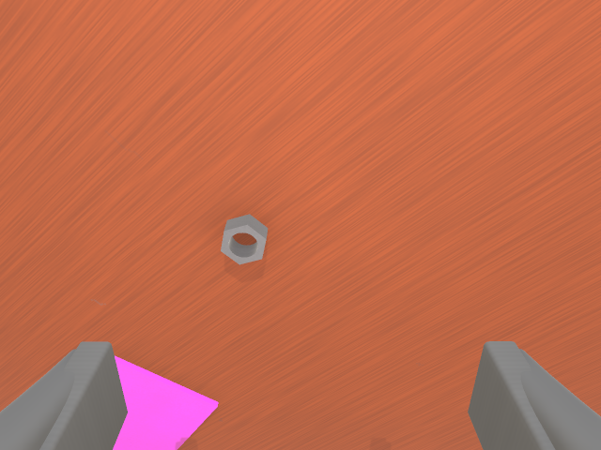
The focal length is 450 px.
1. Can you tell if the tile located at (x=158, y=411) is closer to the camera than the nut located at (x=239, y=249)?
No.
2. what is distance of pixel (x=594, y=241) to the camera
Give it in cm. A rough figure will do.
Around 14cm.
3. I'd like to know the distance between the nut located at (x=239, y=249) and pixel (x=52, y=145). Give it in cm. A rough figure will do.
Around 6cm.
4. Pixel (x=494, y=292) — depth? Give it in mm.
Around 153mm.
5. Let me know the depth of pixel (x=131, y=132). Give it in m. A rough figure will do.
Around 0.13m.
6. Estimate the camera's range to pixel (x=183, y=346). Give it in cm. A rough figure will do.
Around 17cm.
